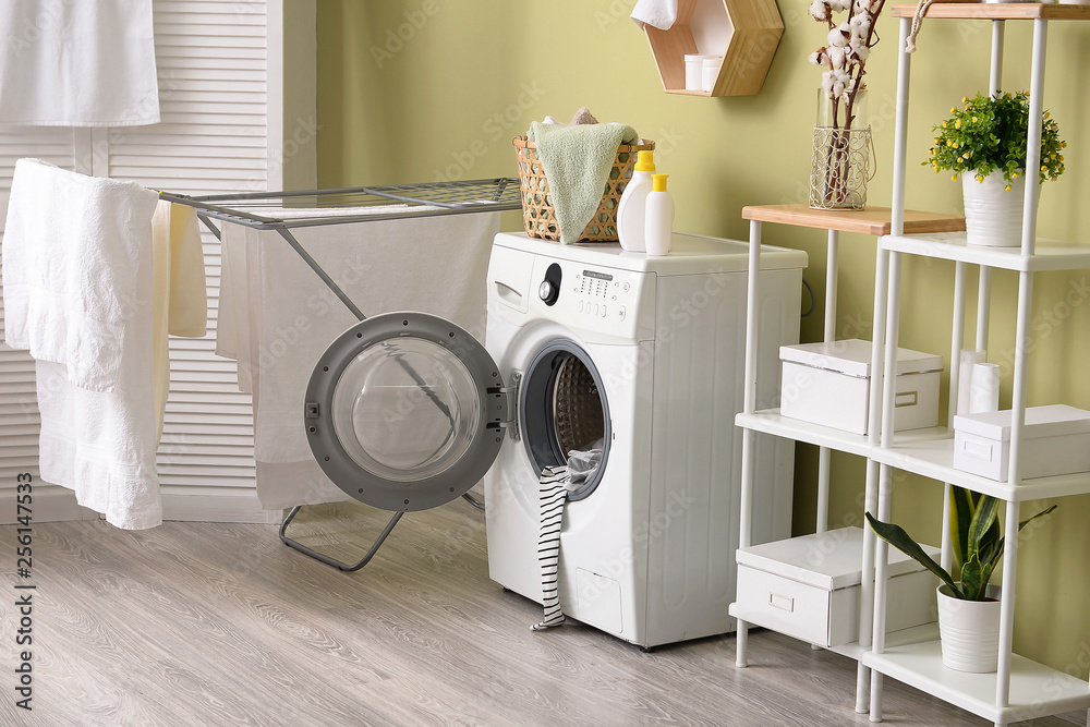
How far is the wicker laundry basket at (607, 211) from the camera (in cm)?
515.0
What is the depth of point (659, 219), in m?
4.76
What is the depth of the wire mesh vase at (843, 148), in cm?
453.8
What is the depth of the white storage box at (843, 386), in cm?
441.7
